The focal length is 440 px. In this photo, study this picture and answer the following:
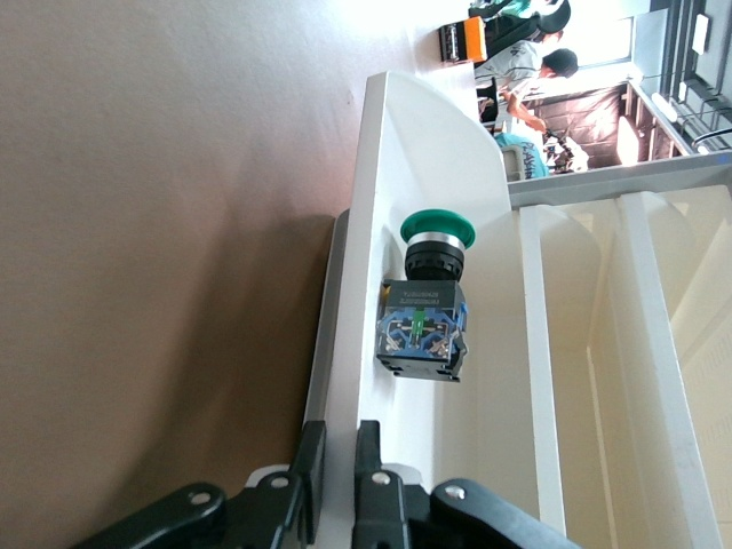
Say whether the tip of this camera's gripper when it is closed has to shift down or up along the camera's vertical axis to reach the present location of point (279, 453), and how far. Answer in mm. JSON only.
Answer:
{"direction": "down", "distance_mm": 46}

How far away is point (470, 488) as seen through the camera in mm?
110

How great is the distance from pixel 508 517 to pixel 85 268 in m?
0.160

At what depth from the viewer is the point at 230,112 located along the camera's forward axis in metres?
0.244

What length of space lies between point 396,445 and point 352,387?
0.277 ft

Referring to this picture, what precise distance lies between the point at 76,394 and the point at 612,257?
33.9 cm

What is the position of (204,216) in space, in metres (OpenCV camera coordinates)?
(-0.083, -0.031, 0.221)

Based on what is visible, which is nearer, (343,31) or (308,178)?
(308,178)

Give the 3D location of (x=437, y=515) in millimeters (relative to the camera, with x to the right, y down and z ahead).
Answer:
(16, 57, 107)

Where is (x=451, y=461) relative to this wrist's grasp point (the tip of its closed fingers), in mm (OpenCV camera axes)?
(62, 52, 113)

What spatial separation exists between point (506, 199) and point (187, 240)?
21.0 cm

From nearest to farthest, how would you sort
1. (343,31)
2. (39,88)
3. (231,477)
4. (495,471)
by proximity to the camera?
1. (39,88)
2. (231,477)
3. (495,471)
4. (343,31)

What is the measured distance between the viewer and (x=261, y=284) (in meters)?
0.265

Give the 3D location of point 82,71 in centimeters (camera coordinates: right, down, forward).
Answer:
(-10.7, -7.8, 16.4)

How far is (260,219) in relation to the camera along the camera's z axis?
26.6 cm

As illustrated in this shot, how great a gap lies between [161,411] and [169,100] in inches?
5.53

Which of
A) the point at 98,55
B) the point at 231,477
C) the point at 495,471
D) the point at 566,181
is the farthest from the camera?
the point at 566,181

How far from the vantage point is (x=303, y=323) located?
1.018 ft

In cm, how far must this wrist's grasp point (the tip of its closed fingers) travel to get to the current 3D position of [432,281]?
8.3

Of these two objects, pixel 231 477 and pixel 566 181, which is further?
pixel 566 181

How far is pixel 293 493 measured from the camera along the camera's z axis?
113mm

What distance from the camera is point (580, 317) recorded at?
15.66 inches

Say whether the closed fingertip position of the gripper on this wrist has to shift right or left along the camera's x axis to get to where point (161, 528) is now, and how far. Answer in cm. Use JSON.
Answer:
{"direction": "left", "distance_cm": 3.6}

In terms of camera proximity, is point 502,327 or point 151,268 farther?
point 502,327

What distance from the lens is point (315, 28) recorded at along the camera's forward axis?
34.6cm

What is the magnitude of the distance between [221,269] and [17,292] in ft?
0.324

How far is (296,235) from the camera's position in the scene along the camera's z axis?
30.7cm
